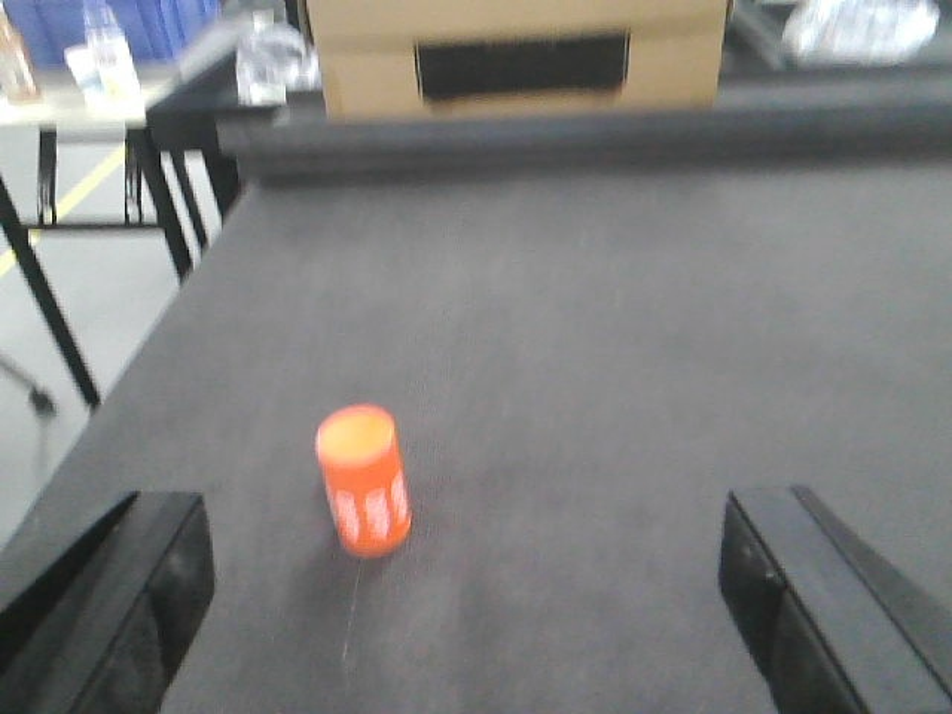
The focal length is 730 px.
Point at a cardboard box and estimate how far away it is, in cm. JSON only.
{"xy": [397, 58], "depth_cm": 85.3}
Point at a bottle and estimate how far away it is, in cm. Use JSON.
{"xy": [107, 43], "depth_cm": 130.0}
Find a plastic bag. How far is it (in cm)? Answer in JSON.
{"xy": [827, 30], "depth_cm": 149.5}
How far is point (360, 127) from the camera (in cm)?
87.6
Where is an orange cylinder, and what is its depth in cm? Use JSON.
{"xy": [354, 445], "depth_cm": 42.1}
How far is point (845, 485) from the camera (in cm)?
47.9
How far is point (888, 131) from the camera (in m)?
0.852
